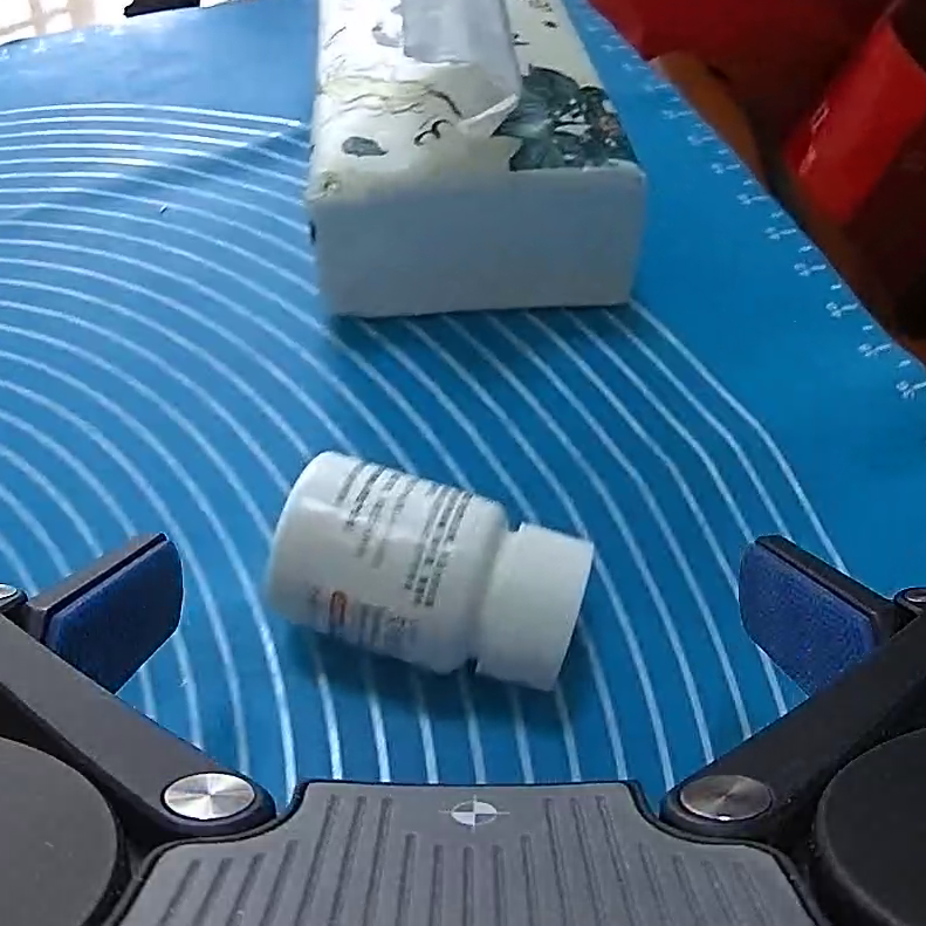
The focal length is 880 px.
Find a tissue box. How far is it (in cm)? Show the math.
Position in the image: (429, 214)
Endpoints: (311, 151), (625, 136)
Size in the image = sqrt((625 - 311)**2 + (151 - 136)**2) = 314 px
True size ~ 8.2 cm
Distance = focal length * true size / size in the image = 880 * 8.2 / 314 = 23.0 cm
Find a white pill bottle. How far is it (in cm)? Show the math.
Position in the image: (396, 563)
Endpoints: (277, 524), (576, 623)
Size in the image = sqrt((576 - 277)**2 + (623 - 524)**2) = 315 px
True size ~ 5.9 cm
Distance = focal length * true size / size in the image = 880 * 5.9 / 315 = 16.5 cm
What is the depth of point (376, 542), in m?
0.16
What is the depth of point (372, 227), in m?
0.22
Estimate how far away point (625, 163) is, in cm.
21.9
